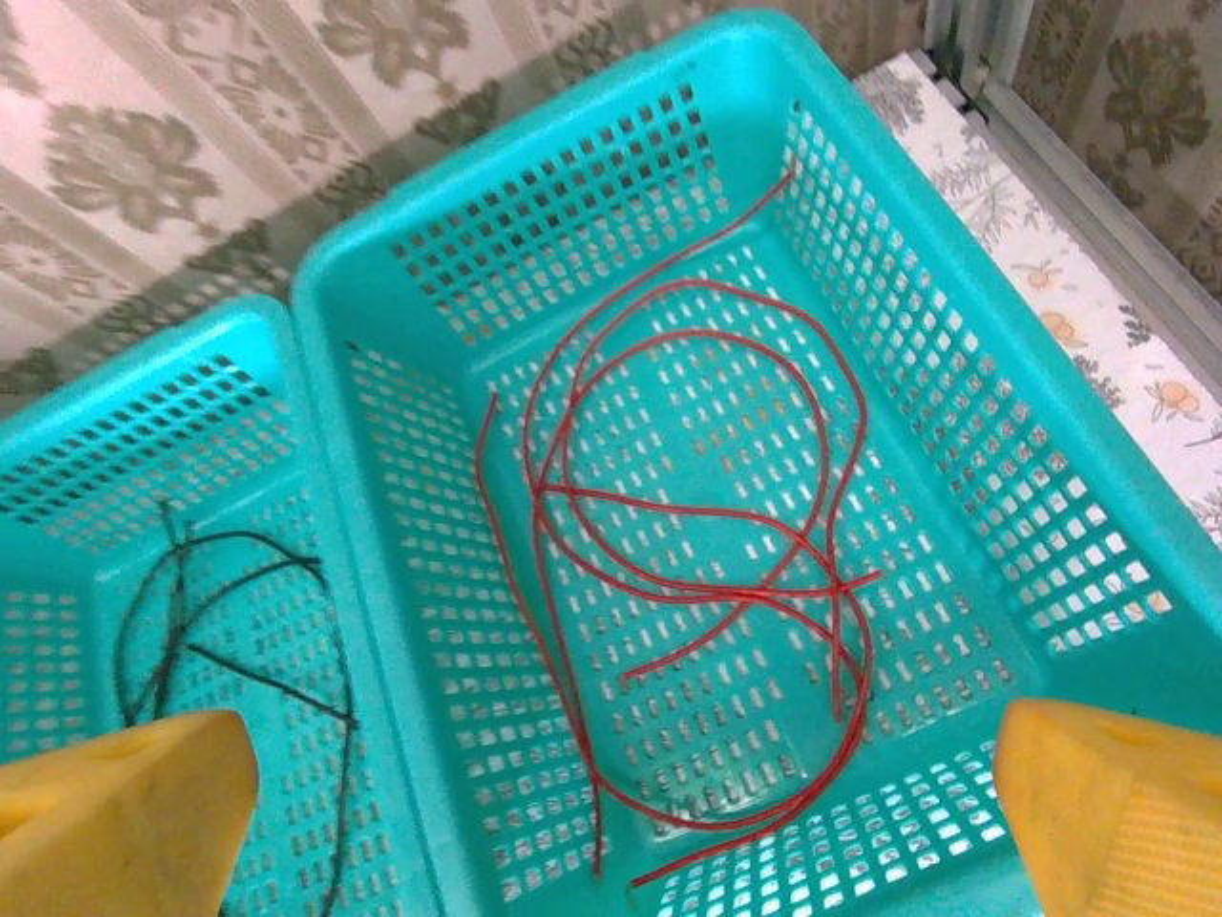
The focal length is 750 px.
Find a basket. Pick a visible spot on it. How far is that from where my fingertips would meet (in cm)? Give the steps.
Where the fingertips would meet: pixel (626, 742), depth ≈ 9.3 cm
Basket: pixel (1045, 564), depth ≈ 28.0 cm
Forward = object depth − fingertip depth = 28.0 − 9.3 = 18.7 cm
Right of the fingertips ≈ 16.1 cm
Down from the fingertips ≈ 0.5 cm
Total distance = √(forward² + right² + down²) = √(18.7² + 16.1² + 0.5²) = 24.7 cm
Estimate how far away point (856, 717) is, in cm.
31.4
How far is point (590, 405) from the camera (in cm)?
40.6
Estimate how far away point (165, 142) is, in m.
0.331
